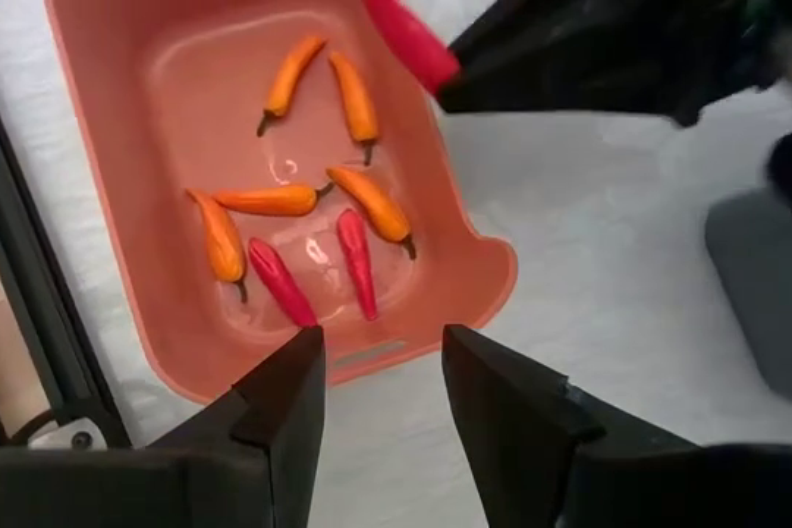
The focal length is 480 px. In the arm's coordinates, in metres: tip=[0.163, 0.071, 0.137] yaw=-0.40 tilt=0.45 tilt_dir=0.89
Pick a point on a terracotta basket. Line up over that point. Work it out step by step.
Terracotta basket: pixel (172, 60)
Going straight down, the gripper lands at: (320, 328)
Gap right in the image ≈ -0.080 m
Gap up in the image ≈ 0.144 m
Image right, in the arm's axes = (cos(yaw), sin(yaw)) = (cos(-0.40), sin(-0.40)) = (0.921, -0.389)
Image up, in the arm's axes = (-sin(yaw), cos(yaw)) = (0.389, 0.921)
Move = gap right × image right + gap up × image up = -0.080 × (0.921, -0.389) + 0.144 × (0.389, 0.921) = (-0.018, 0.164) m
Target = tip + move = (0.163, 0.071) + (-0.018, 0.164) = (0.145, 0.235) m
Distance to move = √((-0.018)² + 0.164²) = 0.165 m
Lined up already (within 0.02 m)? 0.165 ≥ 0.02, so no
